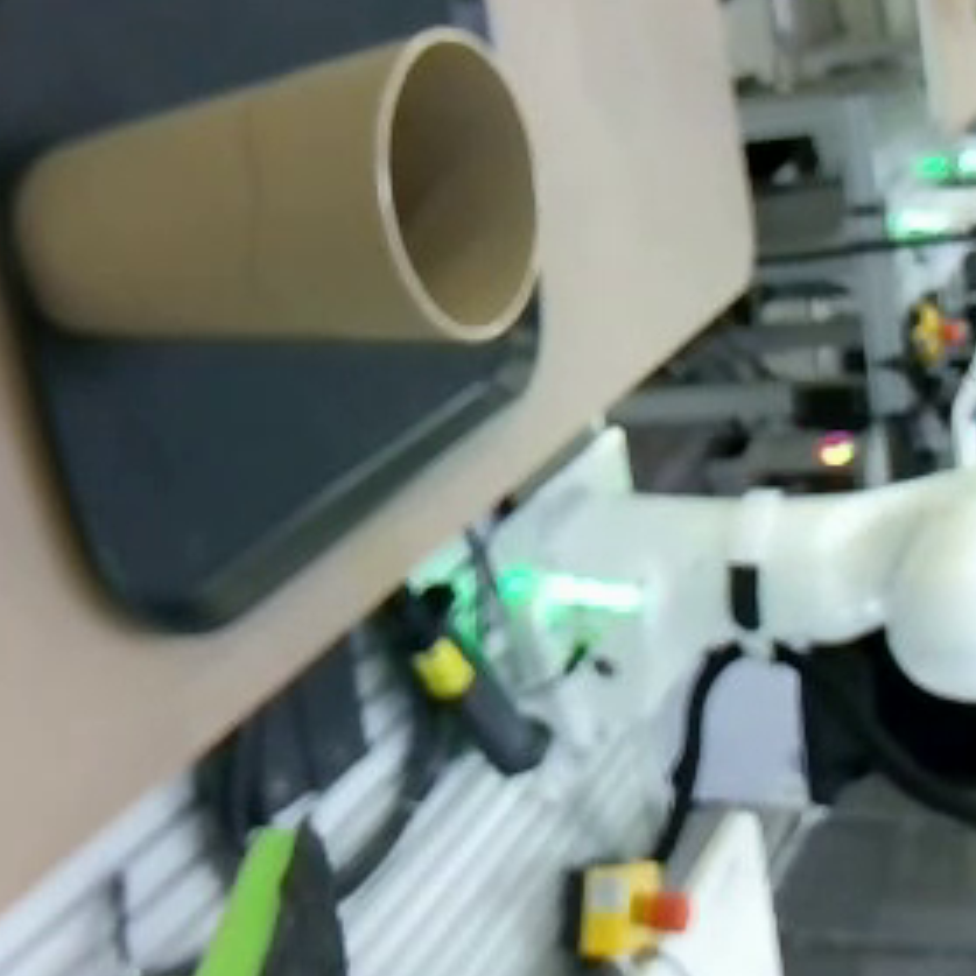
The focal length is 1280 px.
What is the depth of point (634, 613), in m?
0.951
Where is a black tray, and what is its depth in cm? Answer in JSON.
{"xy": [229, 467], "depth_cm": 48.5}
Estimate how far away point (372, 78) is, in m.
0.318
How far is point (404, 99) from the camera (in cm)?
37.4
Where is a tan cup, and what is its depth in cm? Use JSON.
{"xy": [278, 225], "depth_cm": 32.9}
